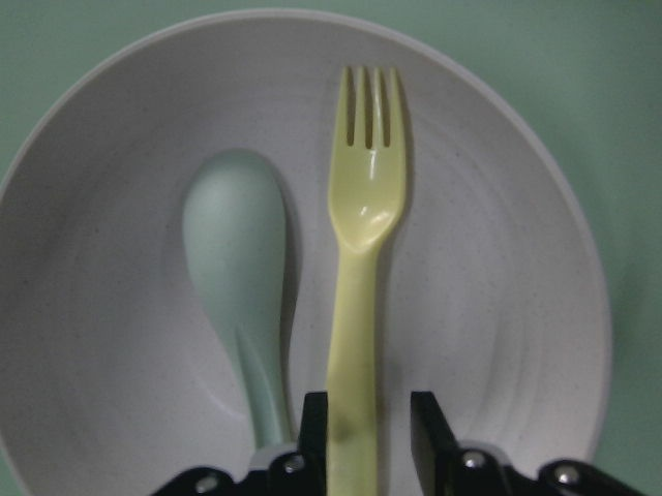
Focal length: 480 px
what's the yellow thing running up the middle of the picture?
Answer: It's a fork.
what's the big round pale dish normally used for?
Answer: It's normally used for holding or serving food.
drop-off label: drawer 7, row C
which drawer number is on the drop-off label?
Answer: Drawer 7
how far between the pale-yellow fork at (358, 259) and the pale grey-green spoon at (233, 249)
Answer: Close to 4.0 centimeters.
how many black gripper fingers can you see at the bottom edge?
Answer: There are two black gripper fingers.
